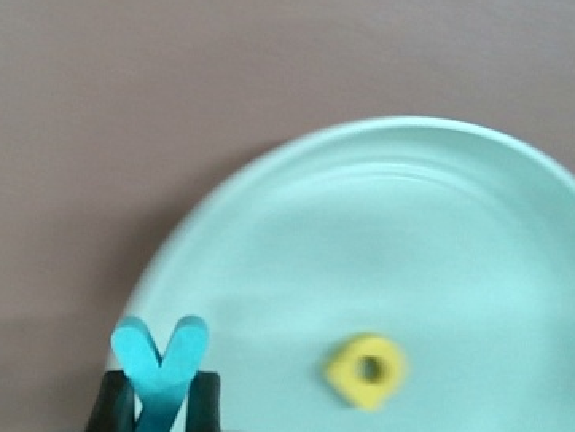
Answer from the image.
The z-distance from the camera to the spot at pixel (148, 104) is 203 millimetres.
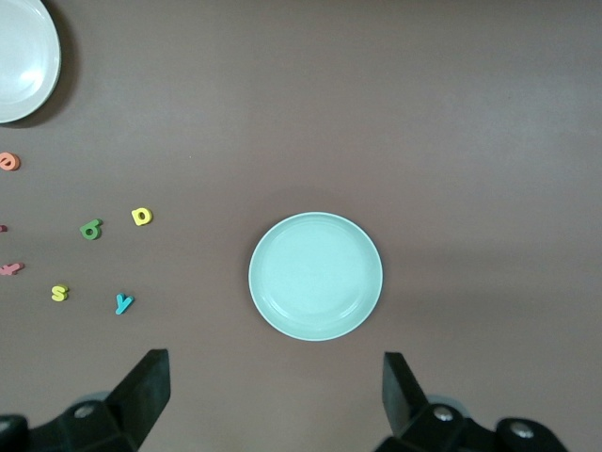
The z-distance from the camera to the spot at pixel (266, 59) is 514 millimetres.
